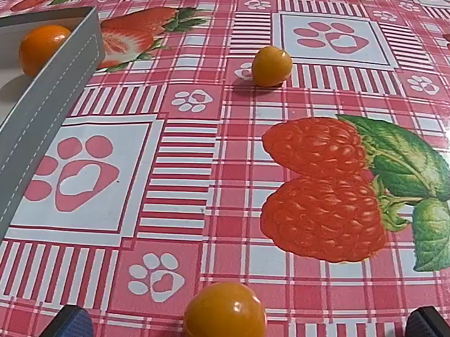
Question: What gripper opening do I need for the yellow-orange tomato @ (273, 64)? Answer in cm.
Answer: Around 2.0 cm, I'd say.

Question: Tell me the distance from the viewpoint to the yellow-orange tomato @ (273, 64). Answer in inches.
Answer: Roughly 7.0 in.

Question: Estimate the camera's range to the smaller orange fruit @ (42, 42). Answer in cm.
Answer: About 17.2 cm from the camera.

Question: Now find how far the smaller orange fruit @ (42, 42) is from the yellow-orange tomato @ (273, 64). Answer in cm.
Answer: approx 12.7 cm

